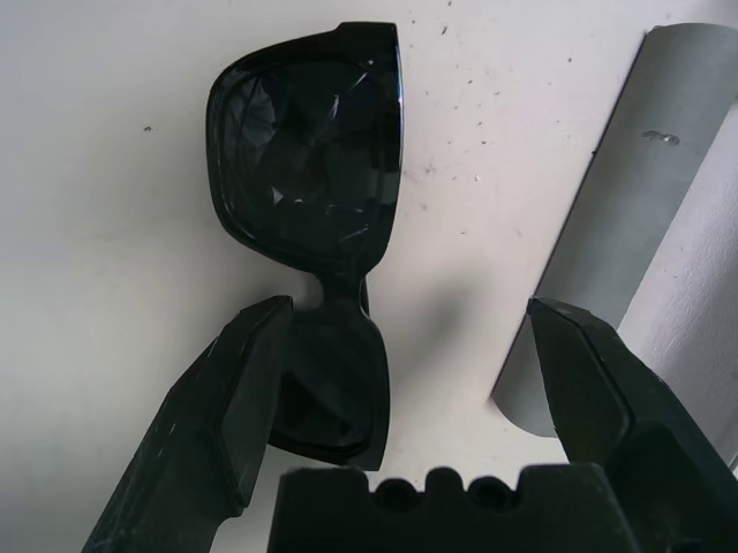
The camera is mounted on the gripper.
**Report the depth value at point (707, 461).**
The depth is 7.0 centimetres.

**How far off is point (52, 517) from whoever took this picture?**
I'd estimate 15.8 centimetres.

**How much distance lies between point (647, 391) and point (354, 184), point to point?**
The distance is about 7.4 centimetres.

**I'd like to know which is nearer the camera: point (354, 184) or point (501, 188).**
Point (354, 184), by the look of it.

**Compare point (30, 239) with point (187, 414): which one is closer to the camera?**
Point (187, 414).

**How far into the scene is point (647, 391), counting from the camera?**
8.3 centimetres from the camera.

